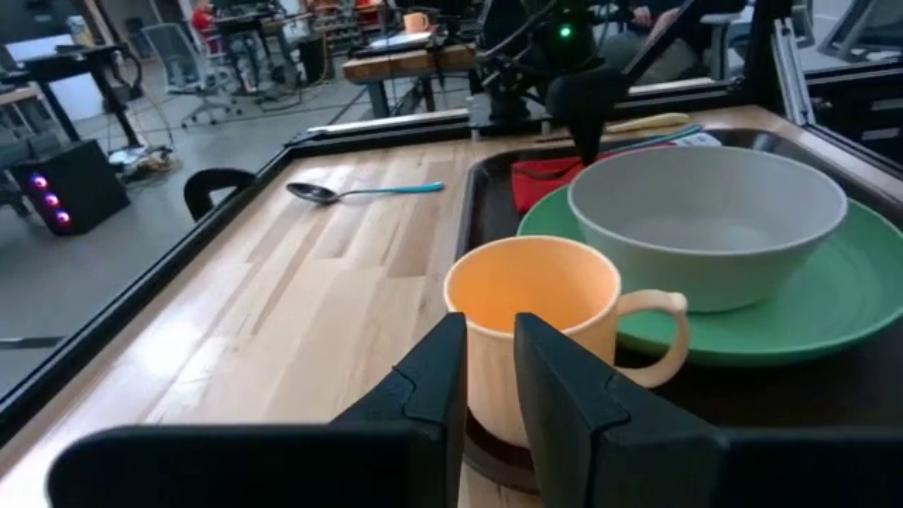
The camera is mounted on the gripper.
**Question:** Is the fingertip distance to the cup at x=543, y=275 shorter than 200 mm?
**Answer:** yes

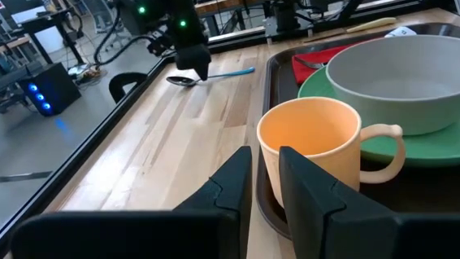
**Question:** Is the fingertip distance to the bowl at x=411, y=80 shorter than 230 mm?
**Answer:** no

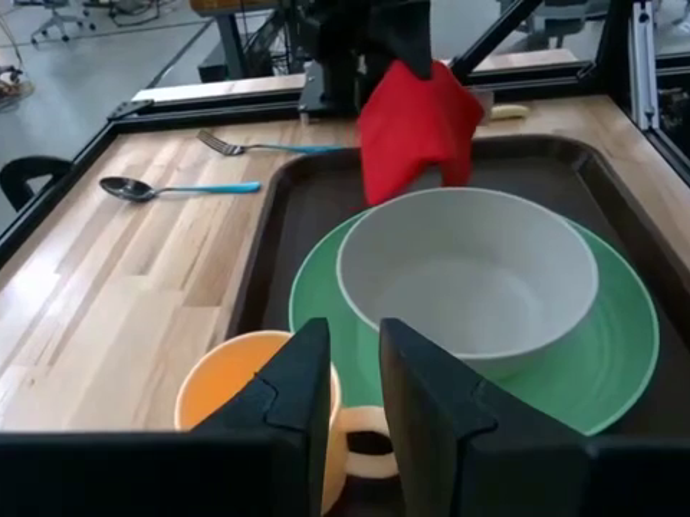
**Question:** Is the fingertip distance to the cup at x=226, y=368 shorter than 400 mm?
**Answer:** yes

